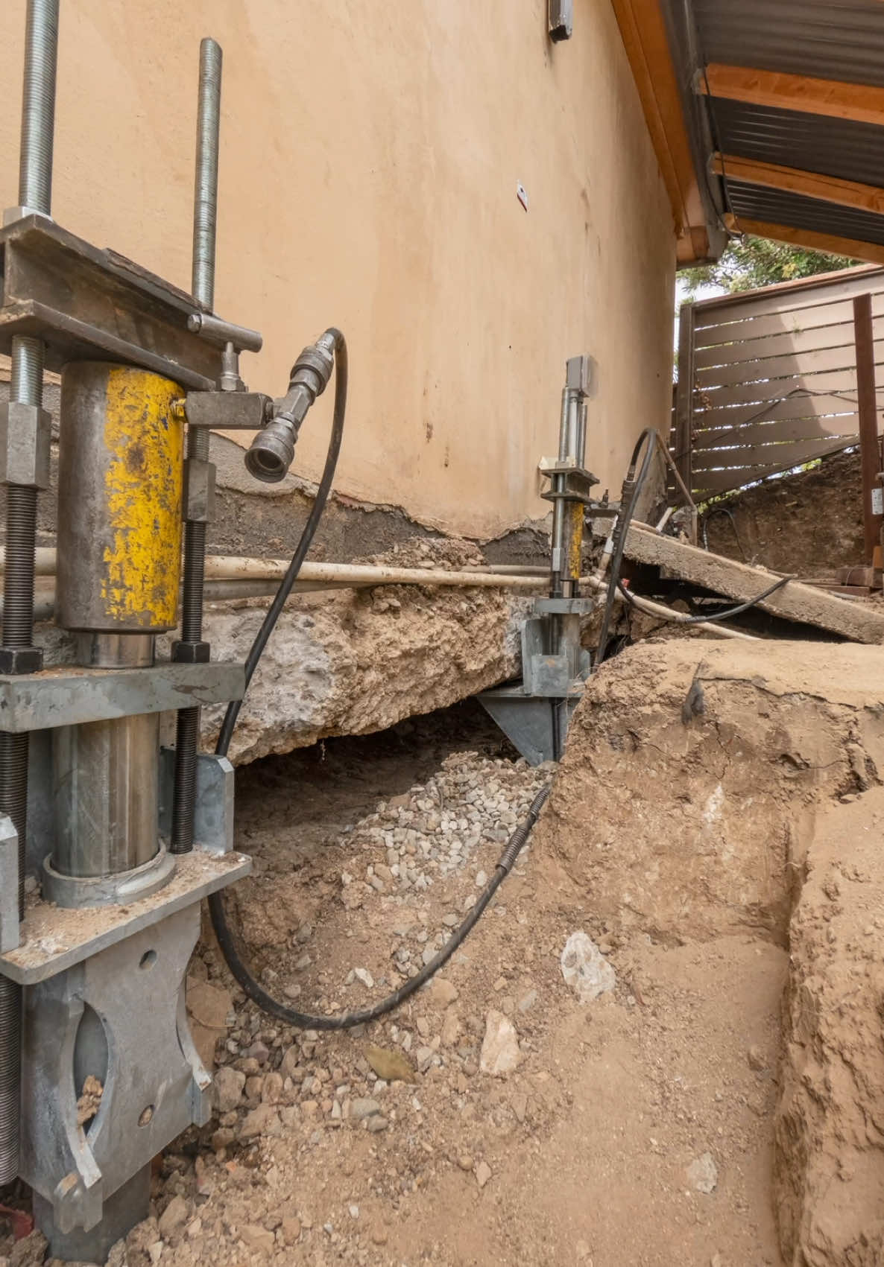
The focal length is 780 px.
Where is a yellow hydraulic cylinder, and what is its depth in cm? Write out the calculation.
Location: (119, 500)
Edges: (117, 366), (119, 632)
Size in pixels = sqrt((119 - 117)**2 + (632 - 366)**2) = 266 px
Physical size ~ 19.7 cm
Depth = focal length * physical size / size in pixels = 780 * 19.7 / 266 = 57.8 cm
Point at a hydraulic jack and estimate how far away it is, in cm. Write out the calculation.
Location: (562, 607)
Edges: (535, 763), (585, 356)
Size in pixels = sqrt((585 - 535)**2 + (763 - 356)**2) = 410 px
Physical size ~ 79.8 cm
Depth = focal length * physical size / size in pixels = 780 * 79.8 / 410 = 151.8 cm
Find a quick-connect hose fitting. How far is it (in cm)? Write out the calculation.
Location: (292, 412)
Edges: (259, 478), (331, 331)
Size in pixels = sqrt((331 - 259)**2 + (478 - 331)**2) = 164 px
Physical size ~ 12.6 cm
Depth = focal length * physical size / size in pixels = 780 * 12.6 / 164 = 59.9 cm
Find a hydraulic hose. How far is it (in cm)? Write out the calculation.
Location: (223, 745)
Edges: (330, 330), (350, 1024)
Size in pixels = sqrt((350 - 330)**2 + (1024 - 330)**2) = 694 px
Physical size ~ 70.2 cm
Depth = focal length * physical size / size in pixels = 780 * 70.2 / 694 = 78.9 cm
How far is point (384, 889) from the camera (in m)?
0.96
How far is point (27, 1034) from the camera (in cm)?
57.5
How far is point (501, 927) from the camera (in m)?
0.88
